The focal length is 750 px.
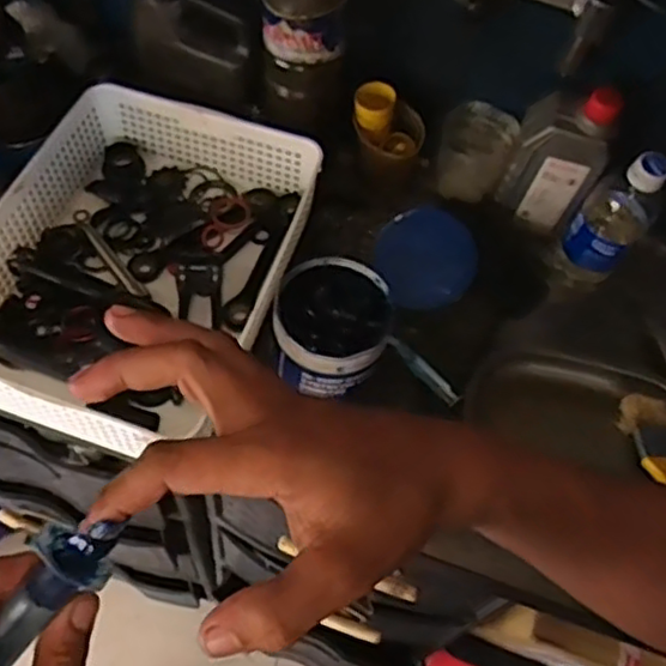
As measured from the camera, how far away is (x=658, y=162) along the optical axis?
0.650 m

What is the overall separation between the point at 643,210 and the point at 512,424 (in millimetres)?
241

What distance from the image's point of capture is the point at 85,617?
326 millimetres

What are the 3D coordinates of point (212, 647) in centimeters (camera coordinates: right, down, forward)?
(-4.6, 12.0, 28.6)

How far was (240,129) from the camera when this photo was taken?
2.376 feet

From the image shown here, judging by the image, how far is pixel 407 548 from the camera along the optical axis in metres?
0.300

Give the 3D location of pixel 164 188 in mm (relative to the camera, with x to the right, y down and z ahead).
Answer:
(-170, -146, 753)

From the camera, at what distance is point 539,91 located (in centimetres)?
70.7

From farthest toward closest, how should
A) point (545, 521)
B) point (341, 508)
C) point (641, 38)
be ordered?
1. point (641, 38)
2. point (545, 521)
3. point (341, 508)

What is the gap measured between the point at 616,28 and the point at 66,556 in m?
0.575

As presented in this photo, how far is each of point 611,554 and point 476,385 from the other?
13.26 inches

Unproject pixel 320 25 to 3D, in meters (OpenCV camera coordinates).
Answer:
(-0.011, -0.253, 0.619)

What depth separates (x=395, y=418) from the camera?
331 millimetres

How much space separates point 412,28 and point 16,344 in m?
0.453

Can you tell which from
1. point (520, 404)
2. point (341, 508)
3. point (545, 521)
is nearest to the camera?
point (341, 508)

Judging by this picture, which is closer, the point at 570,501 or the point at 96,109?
the point at 570,501

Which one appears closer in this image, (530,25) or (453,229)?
(530,25)

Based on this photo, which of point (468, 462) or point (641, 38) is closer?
point (468, 462)

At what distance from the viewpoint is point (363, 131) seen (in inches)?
29.24

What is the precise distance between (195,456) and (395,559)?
0.089 metres

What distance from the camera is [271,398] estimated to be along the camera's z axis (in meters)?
0.322

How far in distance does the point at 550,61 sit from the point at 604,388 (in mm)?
303

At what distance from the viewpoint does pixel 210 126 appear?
733 millimetres
